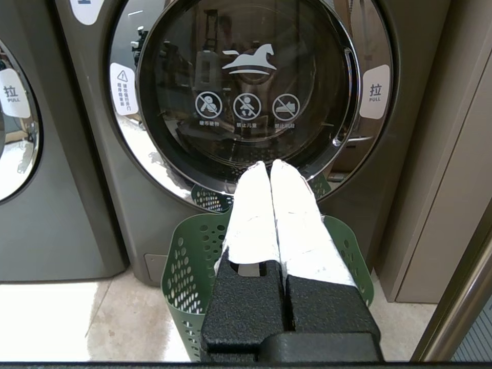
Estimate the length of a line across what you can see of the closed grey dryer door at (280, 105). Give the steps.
Actual span ≈ 52.2 cm
Edges: (110, 105), (387, 105)
Span in pixels = 387 − 110 = 277 px
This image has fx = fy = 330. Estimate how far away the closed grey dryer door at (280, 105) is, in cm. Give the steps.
Distance from the camera = focal length × actual span / span in pixels = 330 × 52.2 / 277 = 62.2 cm
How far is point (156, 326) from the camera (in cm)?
85.2
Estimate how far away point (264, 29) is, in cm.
55.5
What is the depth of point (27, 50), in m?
0.61
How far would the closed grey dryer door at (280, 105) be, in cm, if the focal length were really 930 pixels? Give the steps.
Distance from the camera = focal length × actual span / span in pixels = 930 × 52.2 / 277 = 175.3 cm
